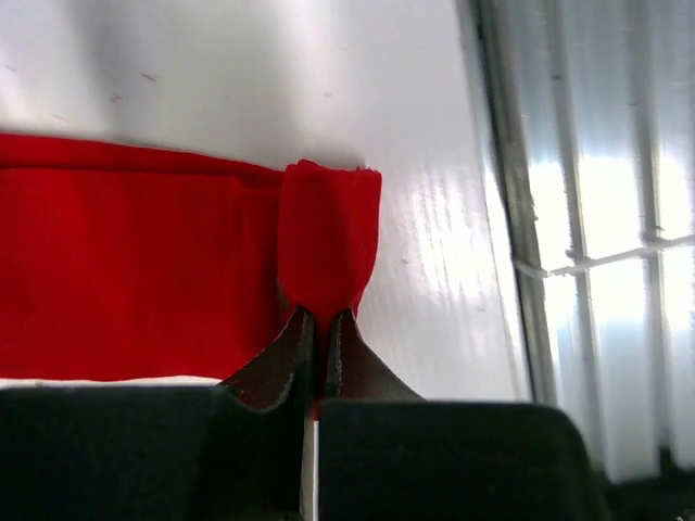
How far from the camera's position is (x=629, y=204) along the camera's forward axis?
0.160 meters

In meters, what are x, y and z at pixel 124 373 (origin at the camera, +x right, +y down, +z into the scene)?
(-0.087, 0.044, 0.166)

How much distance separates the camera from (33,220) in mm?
152

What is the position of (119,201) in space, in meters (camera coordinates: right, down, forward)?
(-0.081, -0.022, 0.151)

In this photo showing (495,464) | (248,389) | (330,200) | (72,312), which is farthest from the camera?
(72,312)

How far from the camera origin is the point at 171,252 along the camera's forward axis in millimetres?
155

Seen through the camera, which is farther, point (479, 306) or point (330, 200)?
point (479, 306)

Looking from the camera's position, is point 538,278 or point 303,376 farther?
point 538,278

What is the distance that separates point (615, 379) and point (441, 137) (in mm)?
124

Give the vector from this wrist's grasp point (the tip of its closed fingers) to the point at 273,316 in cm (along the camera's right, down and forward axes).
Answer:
(-2.1, 0.2, 0.8)

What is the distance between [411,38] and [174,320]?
0.134m

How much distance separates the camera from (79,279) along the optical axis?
6.19 inches

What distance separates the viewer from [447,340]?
173 millimetres

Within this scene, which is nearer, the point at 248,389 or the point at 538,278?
the point at 248,389

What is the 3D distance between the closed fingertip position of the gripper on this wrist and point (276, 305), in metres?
0.021

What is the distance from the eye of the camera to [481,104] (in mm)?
153

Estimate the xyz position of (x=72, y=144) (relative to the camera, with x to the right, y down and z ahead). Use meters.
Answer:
(-0.098, -0.042, 0.150)

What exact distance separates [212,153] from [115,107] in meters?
0.037

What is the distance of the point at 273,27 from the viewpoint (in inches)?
5.73

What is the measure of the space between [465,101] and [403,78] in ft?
0.078

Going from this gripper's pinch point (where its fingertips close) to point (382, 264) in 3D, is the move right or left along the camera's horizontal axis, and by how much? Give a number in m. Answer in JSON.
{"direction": "right", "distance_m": 0.020}

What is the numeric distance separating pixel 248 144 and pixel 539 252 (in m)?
0.118

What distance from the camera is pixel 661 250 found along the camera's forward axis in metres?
0.163

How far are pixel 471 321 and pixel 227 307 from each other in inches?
3.77

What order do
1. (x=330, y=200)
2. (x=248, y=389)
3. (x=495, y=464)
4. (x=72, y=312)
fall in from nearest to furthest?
1. (x=495, y=464)
2. (x=248, y=389)
3. (x=330, y=200)
4. (x=72, y=312)

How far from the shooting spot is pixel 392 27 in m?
0.146

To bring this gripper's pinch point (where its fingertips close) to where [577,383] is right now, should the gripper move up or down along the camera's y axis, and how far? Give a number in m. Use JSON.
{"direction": "down", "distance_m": 0.033}
